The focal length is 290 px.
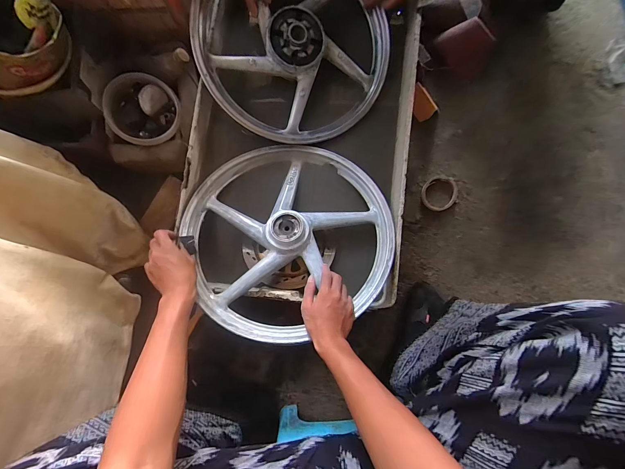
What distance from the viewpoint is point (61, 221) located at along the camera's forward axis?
54.3 centimetres

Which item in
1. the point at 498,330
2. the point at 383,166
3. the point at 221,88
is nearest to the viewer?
the point at 498,330

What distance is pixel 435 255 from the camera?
0.711 metres

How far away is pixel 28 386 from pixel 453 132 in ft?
3.060

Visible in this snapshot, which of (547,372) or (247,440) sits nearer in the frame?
(547,372)

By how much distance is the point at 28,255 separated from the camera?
1.495 ft

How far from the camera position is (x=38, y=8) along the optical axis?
44.6 centimetres

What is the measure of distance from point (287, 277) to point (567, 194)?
657 mm

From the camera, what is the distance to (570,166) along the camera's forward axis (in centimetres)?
67.8

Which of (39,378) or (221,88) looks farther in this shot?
(221,88)

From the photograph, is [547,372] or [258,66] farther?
[258,66]

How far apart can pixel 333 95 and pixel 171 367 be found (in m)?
1.068

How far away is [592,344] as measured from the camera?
11.39 inches

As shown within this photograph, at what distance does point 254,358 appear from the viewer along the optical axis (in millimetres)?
725

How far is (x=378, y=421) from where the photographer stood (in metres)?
0.356

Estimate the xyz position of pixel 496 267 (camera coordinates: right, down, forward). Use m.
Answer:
(0.438, 0.078, 0.699)

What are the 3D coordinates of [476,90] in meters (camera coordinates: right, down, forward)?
(0.406, -0.357, 0.729)

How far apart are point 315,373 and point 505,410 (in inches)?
17.82

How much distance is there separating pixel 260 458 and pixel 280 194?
491 mm

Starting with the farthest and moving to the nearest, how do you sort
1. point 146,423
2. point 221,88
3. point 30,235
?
point 221,88 > point 30,235 > point 146,423

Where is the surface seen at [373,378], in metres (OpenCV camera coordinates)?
(0.084, 0.199, 0.406)

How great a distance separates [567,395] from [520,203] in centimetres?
54.1

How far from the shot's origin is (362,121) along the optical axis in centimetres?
83.1
